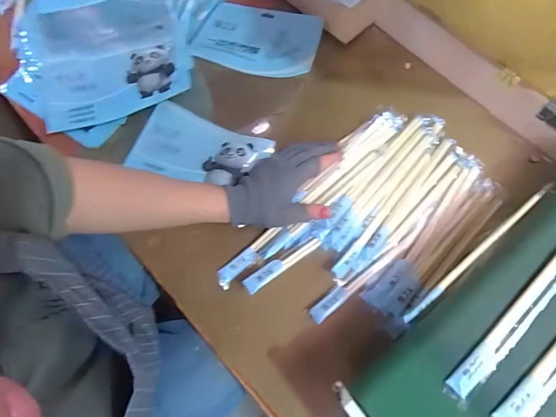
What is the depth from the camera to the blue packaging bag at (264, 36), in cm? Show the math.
Edges: (197, 33), (317, 51)
Actual span across the view: about 19.1 cm
Span in pixels = sqrt((317 - 197)^2 + (51 - 33)^2) = 121 px
Focal length: about 380 px
Distance = focal length * actual span / span in pixels = 380 * 19.1 / 121 = 60.0 cm
